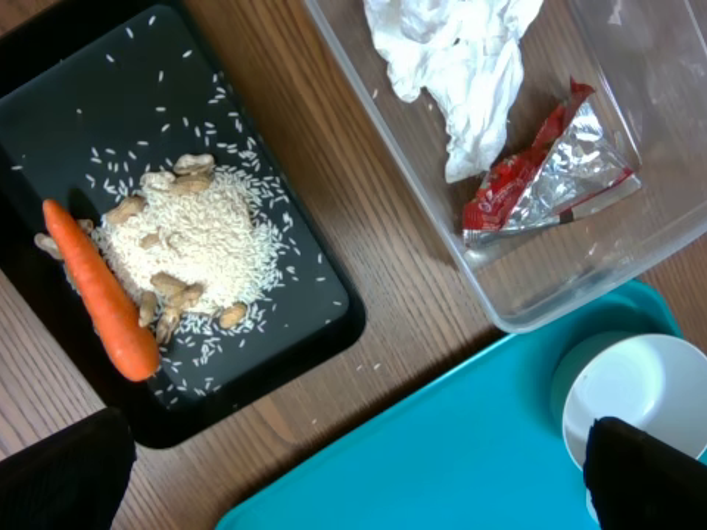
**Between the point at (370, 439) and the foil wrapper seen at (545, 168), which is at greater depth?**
The point at (370, 439).

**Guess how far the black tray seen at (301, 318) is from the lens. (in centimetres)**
35.9 centimeters.

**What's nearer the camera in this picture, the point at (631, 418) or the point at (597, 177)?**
The point at (597, 177).

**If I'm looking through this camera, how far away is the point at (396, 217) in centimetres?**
35.1 centimeters.

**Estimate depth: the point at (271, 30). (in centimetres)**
32.2 centimeters.

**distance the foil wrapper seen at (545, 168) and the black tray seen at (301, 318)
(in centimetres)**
19.9 centimeters.

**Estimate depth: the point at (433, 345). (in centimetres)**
37.1 centimeters.

